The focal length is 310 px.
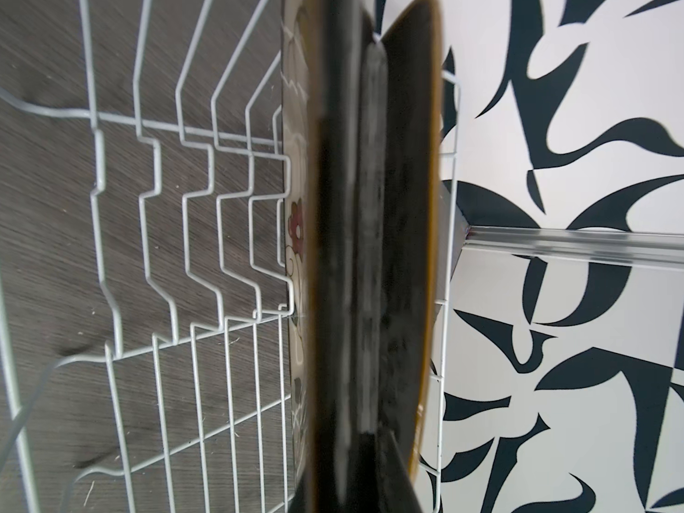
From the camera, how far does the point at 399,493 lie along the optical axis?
63 millimetres

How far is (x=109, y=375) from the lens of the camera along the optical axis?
0.755ft

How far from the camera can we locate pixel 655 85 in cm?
28.2

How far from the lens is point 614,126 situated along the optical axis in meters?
0.33

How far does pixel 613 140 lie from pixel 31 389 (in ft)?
1.85

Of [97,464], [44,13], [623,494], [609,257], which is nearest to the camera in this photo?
[44,13]

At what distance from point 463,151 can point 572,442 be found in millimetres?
402

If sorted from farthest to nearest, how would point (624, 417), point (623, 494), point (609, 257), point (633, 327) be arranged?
1. point (609, 257)
2. point (633, 327)
3. point (624, 417)
4. point (623, 494)

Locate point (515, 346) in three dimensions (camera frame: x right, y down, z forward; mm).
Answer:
(284, 139, 492)

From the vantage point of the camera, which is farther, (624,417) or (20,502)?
(624,417)

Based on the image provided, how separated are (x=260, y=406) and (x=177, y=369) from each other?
0.09 metres

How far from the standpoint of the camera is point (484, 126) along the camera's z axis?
40.2 centimetres

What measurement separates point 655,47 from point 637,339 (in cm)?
33.4

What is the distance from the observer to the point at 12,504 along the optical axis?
8.02 inches

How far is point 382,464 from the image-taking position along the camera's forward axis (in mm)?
72

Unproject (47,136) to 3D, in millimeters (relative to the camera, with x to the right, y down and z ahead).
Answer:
(-180, -69, 200)

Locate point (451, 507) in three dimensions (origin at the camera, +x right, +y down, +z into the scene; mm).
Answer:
(166, 353, 448)

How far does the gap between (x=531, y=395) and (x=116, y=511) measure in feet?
1.65

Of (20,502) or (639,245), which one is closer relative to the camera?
(20,502)

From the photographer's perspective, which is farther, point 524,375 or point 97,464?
point 524,375

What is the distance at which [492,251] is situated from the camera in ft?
1.95

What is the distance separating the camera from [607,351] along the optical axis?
0.41 meters
